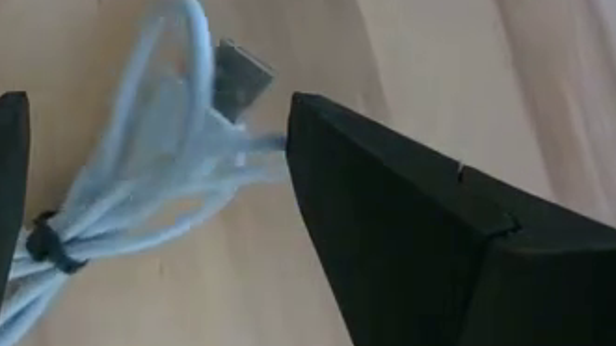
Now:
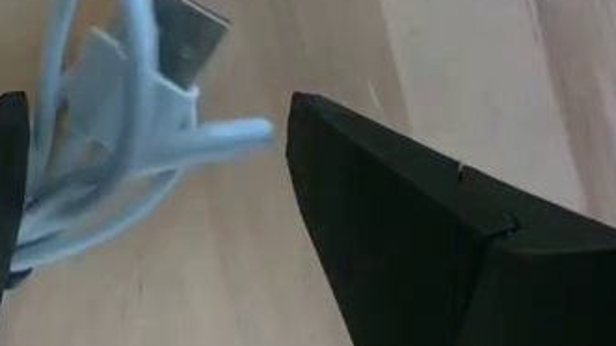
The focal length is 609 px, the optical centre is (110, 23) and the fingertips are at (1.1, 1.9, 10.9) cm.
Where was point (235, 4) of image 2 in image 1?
[240, 29]
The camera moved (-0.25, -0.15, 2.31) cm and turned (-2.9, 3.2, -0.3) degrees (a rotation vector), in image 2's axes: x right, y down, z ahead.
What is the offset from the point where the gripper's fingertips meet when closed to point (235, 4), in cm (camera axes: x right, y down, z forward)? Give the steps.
Match in image 1: (240, 29)
Lens distortion: small
Without the rotation = (240, 29) rotated by (2.9, -3.2, 0.3) degrees = (205, -1)
Shift in x = 205 − 235 = -30 px
Pixels from centre = 205 − 110 = 95 px
Depth = (focal length × move right − pixels from centre × move ahead) ÷ shift = (609 × (-0.25) − 95 × 2.31) ÷ (-30) = (-152.25 − 219.45) ÷ (-30) = -371.7 ÷ (-30) = 12.4 cm
Right of the camera = (x − centre x) × depth ÷ focal length = (235 − 110) × 12.4 ÷ 609 = 2.5 cm
Down from the camera = (y − centre y) × depth ÷ focal length = (4 − 23) × 12.4 ÷ 609 = -0.4 cm
From the fingertips = (right, down, depth) − fingertips = (2.5, -0.4, 12.4) − (1.1, 1.9, 10.9) = (1.4, -2.3, 1.5) cm
Between the fingers? no
